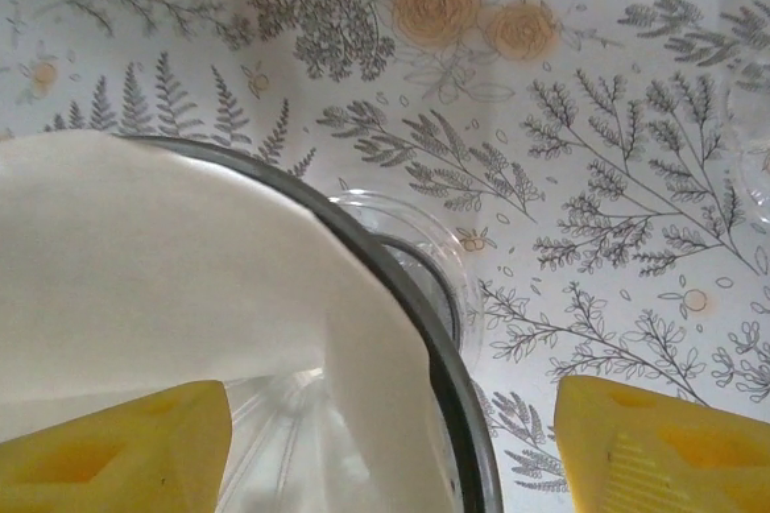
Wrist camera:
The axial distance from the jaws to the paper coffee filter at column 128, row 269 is 0.006 metres.
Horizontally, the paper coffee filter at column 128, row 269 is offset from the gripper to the left.
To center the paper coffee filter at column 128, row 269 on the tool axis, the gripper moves 0.046 metres left and 0.024 metres up.
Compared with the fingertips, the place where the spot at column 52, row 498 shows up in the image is lower.
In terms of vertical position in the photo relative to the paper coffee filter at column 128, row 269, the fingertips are further down.
